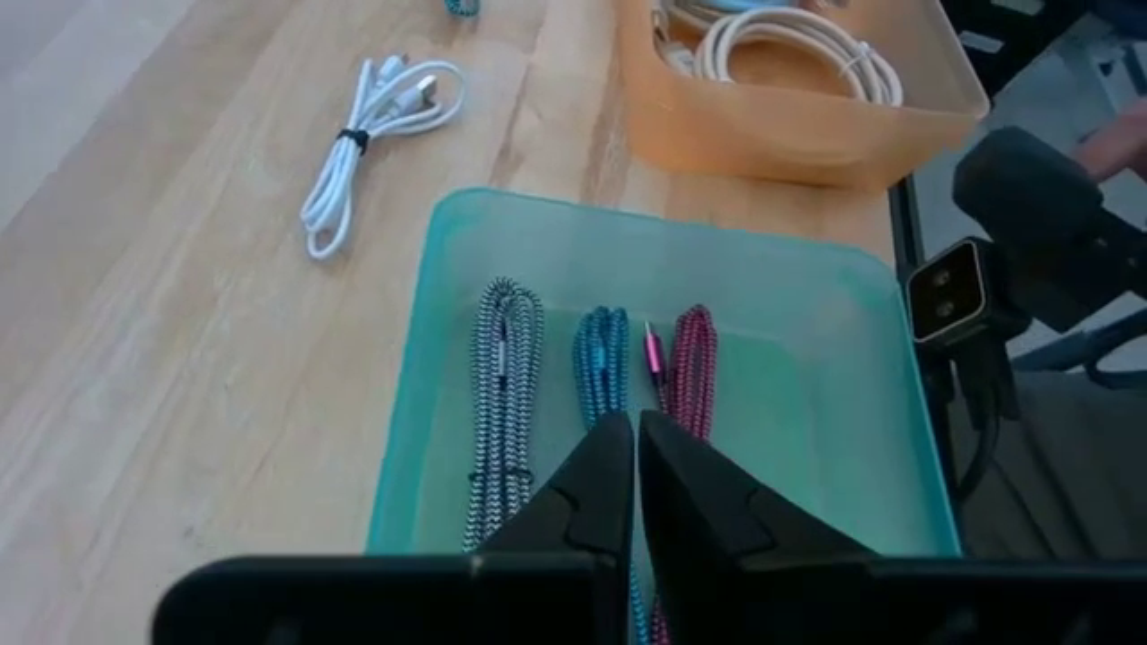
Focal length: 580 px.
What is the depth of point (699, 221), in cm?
32.1
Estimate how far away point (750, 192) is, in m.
0.338
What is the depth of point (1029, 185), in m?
0.219
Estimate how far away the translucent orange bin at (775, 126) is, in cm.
29.9
